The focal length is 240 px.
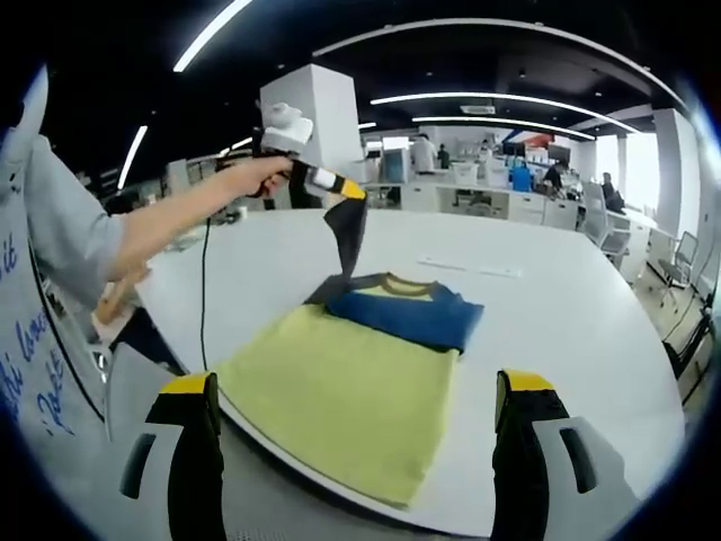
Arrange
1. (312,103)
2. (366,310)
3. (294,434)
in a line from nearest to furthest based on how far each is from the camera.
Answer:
1. (294,434)
2. (366,310)
3. (312,103)

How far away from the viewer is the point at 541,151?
3.765m

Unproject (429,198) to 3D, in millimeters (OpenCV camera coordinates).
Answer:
(784, -779, 2395)

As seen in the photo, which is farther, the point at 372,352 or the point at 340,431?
the point at 372,352

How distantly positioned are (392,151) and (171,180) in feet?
20.021

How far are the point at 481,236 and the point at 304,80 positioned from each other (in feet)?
9.939

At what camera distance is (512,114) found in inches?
167.84

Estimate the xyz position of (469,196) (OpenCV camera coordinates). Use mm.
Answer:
(2336, -1555, 4398)

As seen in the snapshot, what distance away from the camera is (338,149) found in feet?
9.840

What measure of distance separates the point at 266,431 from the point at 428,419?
0.685ft

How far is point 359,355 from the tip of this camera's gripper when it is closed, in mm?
252

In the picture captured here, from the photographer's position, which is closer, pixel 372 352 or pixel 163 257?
pixel 372 352

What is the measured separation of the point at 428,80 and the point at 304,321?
518.0 cm

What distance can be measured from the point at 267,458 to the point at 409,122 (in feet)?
24.239

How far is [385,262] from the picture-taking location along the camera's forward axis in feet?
2.236

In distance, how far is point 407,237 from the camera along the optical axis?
2.800ft

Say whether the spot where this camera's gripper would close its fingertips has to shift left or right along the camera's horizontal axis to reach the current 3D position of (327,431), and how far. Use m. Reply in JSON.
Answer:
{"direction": "left", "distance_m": 0.048}

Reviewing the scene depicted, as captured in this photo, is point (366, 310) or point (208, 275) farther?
point (208, 275)

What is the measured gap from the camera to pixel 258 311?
0.510 m

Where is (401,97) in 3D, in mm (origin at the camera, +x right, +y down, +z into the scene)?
(1010, -3897, 4244)

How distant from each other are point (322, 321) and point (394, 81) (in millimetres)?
5097

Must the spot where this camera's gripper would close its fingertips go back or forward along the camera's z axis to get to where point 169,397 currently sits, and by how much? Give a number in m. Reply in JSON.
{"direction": "back", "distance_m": 0.059}

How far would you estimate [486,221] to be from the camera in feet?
3.171

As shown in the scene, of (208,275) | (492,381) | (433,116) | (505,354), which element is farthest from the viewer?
(433,116)

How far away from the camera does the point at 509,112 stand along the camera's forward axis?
13.955ft

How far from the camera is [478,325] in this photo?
0.394 metres

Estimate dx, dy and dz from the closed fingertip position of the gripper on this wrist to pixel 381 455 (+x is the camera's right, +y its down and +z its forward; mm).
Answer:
(17, 154, 83)
